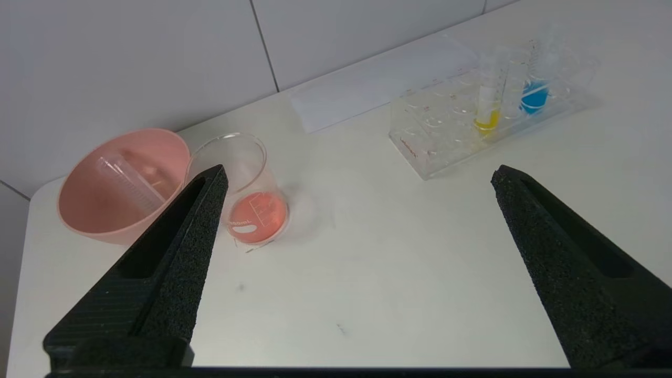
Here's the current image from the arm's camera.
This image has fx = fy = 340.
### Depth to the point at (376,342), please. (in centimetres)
32.0 cm

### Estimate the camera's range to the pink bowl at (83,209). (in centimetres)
38.7 cm

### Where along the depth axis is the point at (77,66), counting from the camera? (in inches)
15.8 in

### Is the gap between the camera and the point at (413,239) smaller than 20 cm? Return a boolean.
false

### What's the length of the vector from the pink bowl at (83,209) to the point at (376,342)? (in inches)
14.0 in

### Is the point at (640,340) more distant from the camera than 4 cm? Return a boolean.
true

